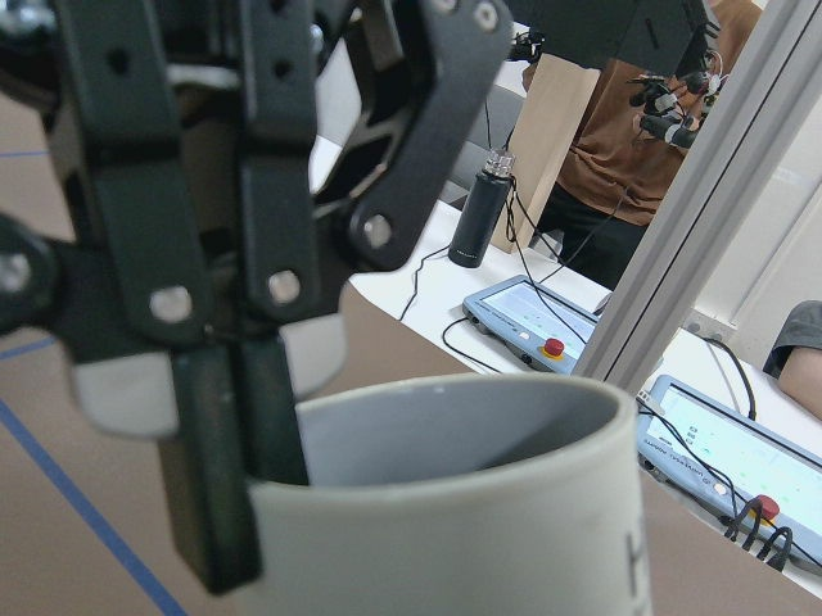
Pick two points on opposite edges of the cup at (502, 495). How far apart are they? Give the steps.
Physical span ≈ 6.9 cm
Endpoints: (252, 495), (640, 495)
Apparent span = 640 - 252 = 388 px
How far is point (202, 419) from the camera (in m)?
0.093
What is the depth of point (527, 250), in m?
1.334
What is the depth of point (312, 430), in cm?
15.2
